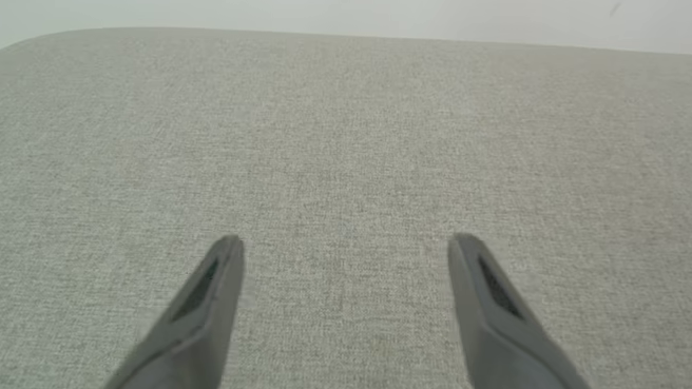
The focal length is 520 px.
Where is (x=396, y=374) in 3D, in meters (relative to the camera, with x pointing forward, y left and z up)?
(0.166, -0.017, -0.061)

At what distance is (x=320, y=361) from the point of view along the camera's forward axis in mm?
170

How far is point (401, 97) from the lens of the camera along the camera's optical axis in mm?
317

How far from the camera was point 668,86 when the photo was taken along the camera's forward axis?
357 millimetres

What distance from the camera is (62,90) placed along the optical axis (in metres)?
0.325

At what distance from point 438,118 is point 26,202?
8.37 inches

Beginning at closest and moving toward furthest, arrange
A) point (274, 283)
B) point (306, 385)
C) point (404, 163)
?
point (306, 385) < point (274, 283) < point (404, 163)

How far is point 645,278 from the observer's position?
7.86 inches

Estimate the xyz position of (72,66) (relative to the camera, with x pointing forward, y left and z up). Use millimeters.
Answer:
(360, 191, 89)

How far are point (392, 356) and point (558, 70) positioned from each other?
0.929 feet

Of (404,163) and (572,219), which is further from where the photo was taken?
(404,163)

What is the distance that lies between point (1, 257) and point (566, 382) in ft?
0.712

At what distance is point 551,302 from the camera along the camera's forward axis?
0.190m

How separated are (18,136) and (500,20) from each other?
1.660 feet

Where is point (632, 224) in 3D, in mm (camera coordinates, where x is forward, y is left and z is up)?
(225, -127, -13)

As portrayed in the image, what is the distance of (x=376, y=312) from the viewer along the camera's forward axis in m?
0.185

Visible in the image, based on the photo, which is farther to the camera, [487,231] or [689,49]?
[689,49]

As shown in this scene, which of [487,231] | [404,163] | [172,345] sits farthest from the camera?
[404,163]

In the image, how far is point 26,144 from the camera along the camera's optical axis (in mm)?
269

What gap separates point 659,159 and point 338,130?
17.0cm

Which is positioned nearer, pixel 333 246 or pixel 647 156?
pixel 333 246

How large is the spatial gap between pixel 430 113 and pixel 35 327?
0.223m

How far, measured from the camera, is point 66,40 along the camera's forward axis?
1.399 feet
